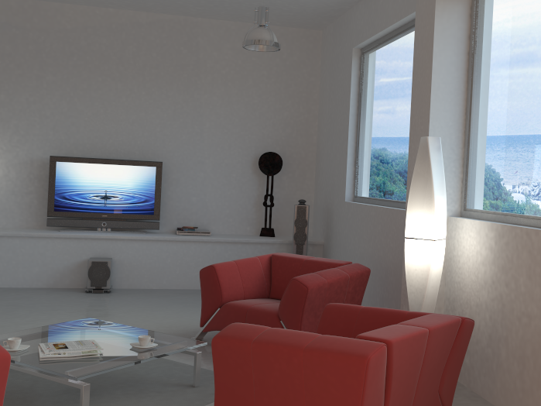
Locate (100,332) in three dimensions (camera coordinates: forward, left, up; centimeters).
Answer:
(490, 118, -90)

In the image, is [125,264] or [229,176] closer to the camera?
[125,264]

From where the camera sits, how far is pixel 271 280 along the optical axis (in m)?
6.23

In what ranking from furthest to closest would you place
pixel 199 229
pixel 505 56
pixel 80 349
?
1. pixel 199 229
2. pixel 505 56
3. pixel 80 349

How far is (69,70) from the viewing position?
29.0 feet

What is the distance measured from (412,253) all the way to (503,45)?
1625mm

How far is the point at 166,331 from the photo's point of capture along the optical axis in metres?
6.31

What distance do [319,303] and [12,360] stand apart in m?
2.23

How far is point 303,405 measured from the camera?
10.3ft

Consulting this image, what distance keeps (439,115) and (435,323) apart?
7.42ft

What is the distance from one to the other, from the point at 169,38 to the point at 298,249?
10.6 feet

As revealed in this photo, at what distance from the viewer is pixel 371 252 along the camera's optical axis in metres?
7.05

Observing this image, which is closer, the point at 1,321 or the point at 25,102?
the point at 1,321

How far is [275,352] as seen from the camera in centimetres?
320

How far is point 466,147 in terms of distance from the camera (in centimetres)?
524

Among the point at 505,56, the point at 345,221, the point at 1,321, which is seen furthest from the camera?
the point at 345,221

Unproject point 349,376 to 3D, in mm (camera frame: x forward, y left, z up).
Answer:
(2949, -340, -745)

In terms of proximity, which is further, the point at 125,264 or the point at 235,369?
the point at 125,264

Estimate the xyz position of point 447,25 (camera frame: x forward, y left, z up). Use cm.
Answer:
(521, -137, 138)

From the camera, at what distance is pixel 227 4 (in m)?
8.29

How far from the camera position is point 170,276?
8.60 meters

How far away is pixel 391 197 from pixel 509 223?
7.75ft

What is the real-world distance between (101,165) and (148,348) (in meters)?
4.67
